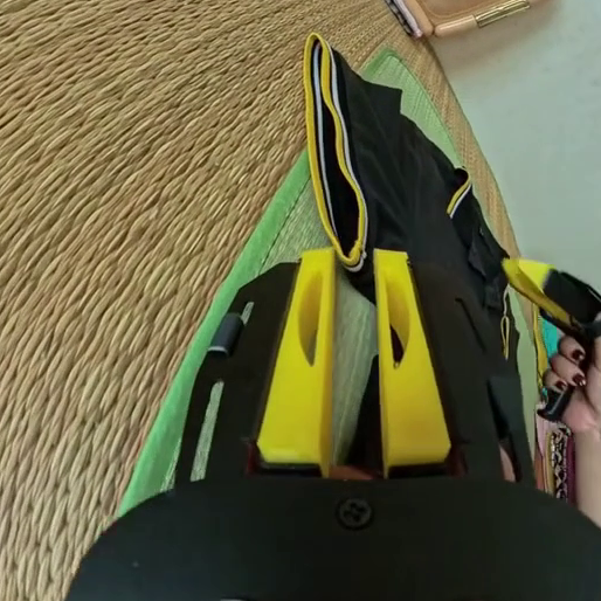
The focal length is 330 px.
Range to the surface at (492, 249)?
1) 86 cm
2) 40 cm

1

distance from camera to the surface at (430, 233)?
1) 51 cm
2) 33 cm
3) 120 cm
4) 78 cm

1

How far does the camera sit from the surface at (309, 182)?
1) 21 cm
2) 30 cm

2

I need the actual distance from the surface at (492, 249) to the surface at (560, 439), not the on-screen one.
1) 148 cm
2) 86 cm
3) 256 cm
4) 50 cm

2

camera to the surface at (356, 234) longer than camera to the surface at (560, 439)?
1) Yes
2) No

2

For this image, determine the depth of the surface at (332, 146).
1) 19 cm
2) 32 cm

2

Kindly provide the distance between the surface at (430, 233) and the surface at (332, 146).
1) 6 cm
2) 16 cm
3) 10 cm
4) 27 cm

4

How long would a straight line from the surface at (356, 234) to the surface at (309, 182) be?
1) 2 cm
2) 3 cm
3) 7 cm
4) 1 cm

3

